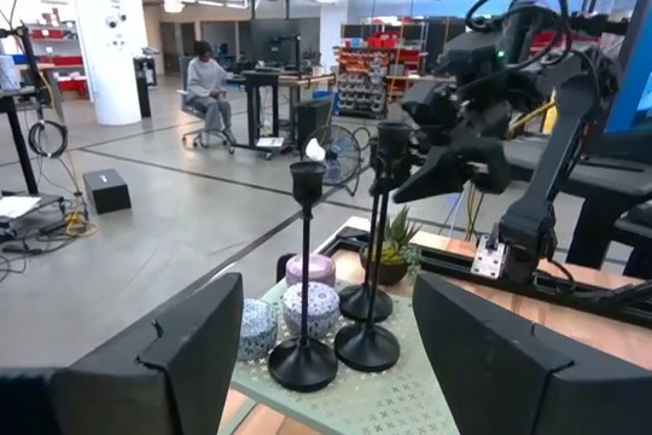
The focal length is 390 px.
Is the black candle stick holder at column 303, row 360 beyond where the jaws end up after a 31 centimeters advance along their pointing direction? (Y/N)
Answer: N
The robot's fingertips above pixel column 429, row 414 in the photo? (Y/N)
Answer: Y
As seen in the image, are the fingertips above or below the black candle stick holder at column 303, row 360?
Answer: above
